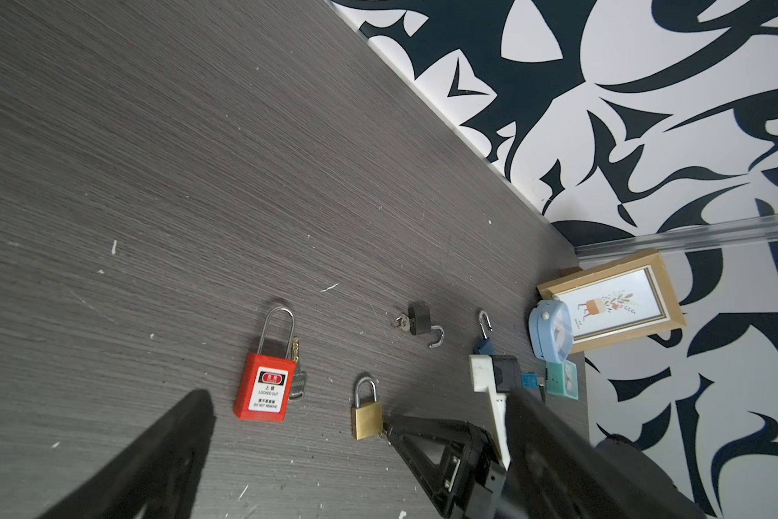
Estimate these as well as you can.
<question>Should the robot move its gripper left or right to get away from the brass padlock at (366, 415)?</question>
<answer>Left.</answer>
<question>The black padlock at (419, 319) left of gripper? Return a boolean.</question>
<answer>False</answer>
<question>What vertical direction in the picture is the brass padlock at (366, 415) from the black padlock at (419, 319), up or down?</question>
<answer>Down.</answer>
